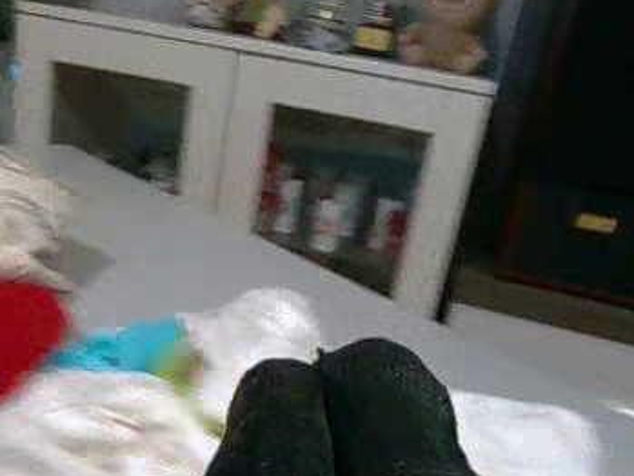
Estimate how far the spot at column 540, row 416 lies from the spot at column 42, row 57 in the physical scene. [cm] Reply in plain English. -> About 108.1 cm, straight-line.
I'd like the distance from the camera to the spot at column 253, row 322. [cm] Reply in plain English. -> Its depth is about 45.4 cm.
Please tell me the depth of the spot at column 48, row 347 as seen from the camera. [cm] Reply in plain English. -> Its depth is about 42.7 cm.
